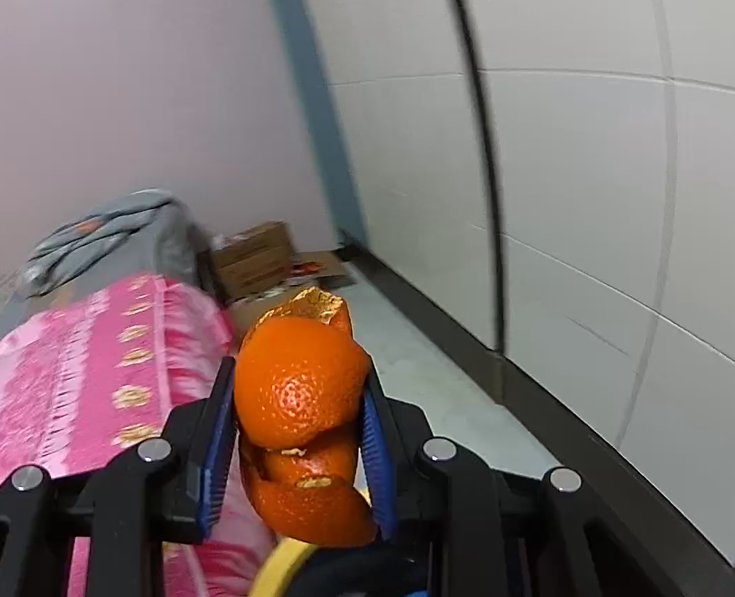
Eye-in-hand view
**Find the depth of the spot at (106, 104).**
It's 1.317 metres away.

**Could you estimate how far the spot at (355, 46) is from the camera?**
It's about 0.997 metres away.

**Give me the range from the camera to the spot at (563, 376).**
Roughly 0.783 metres from the viewpoint.

**From where this photo was taken, how far away is the spot at (521, 464)?**
Around 0.938 metres.

**How far is the spot at (442, 87) to the spot at (563, 376)?**
It comes to 0.619 metres.

